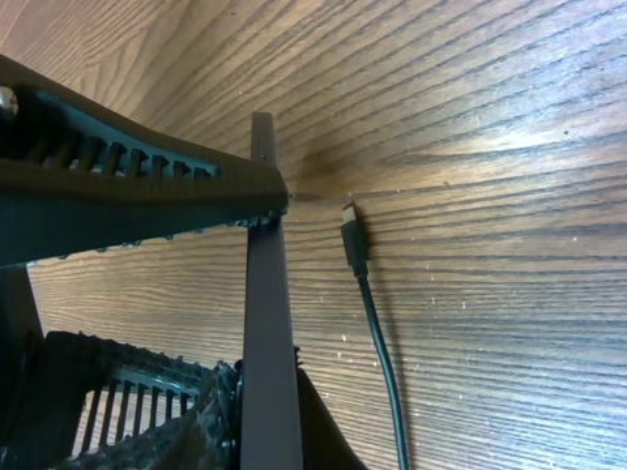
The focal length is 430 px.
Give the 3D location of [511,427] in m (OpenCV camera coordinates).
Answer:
(0.083, 0.081, 0.187)

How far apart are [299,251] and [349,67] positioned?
3.74 inches

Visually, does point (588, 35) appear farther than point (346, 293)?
No

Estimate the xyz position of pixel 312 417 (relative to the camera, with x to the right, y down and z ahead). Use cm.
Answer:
(0.0, 2.9, 6.9)

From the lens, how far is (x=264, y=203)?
95 millimetres

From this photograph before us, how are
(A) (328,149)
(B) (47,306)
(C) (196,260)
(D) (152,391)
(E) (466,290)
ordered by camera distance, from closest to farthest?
(D) (152,391), (E) (466,290), (A) (328,149), (C) (196,260), (B) (47,306)

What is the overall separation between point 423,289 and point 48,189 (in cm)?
16.4

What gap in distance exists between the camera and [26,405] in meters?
0.12

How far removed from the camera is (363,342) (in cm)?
21.9

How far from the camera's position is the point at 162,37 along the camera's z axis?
25.9cm

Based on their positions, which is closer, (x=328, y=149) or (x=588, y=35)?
(x=588, y=35)

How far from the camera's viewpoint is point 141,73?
27.5 centimetres

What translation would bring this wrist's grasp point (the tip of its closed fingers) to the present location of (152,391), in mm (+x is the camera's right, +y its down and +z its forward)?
(-45, 18, 43)

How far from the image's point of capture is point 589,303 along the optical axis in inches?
6.42

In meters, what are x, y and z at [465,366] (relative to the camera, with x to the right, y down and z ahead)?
(0.066, 0.058, 0.193)

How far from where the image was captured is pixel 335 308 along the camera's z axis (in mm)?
225

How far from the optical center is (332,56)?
199mm

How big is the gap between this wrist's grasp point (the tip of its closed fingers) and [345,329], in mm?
132

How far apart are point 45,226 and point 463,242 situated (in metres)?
0.16

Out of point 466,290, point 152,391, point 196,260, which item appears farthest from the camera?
point 196,260

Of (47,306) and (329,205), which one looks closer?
(329,205)

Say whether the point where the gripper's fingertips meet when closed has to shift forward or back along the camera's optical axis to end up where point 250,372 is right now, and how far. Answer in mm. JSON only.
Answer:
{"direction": "back", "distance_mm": 19}

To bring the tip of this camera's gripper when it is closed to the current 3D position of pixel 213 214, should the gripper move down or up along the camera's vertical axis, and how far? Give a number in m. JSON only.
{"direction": "up", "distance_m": 0.039}

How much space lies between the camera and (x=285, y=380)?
74 millimetres

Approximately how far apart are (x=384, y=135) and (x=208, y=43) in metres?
0.12

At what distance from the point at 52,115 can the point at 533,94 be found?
0.514ft

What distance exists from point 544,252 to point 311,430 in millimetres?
137
